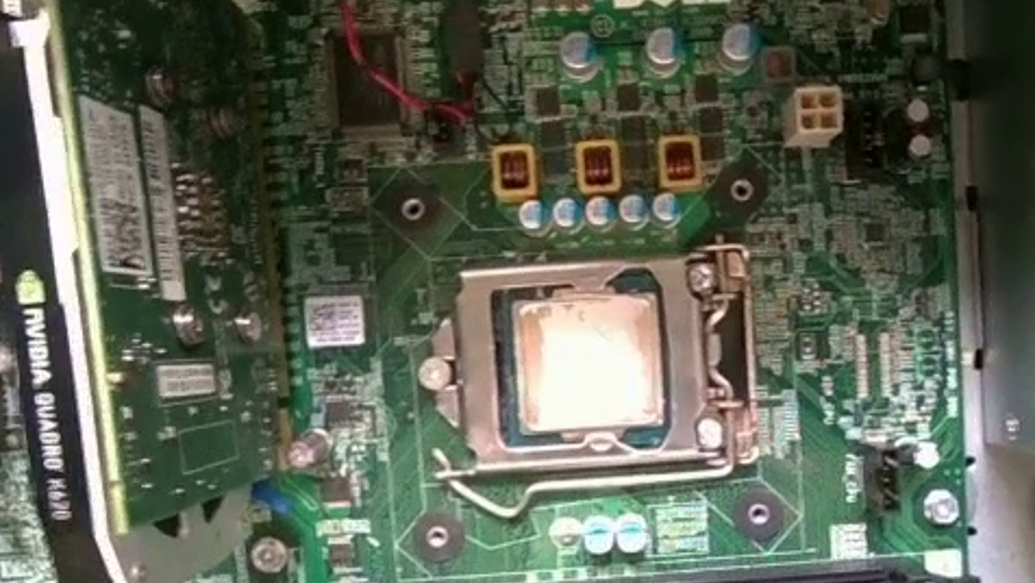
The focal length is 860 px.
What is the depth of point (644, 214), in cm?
19.0
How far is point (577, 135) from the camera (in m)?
0.194
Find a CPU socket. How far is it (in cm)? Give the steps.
Pixel: (583, 375)
Edges: (435, 399), (753, 367)
Size in the image = √((753 − 435)² + (399 − 367)²) = 320 px
Real size ≈ 7.3 cm
Distance from the camera = focal length × real size / size in the image = 860 × 7.3 / 320 = 19.6 cm
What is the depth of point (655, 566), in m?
0.201
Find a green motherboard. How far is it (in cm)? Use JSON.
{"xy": [583, 309], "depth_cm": 19.2}
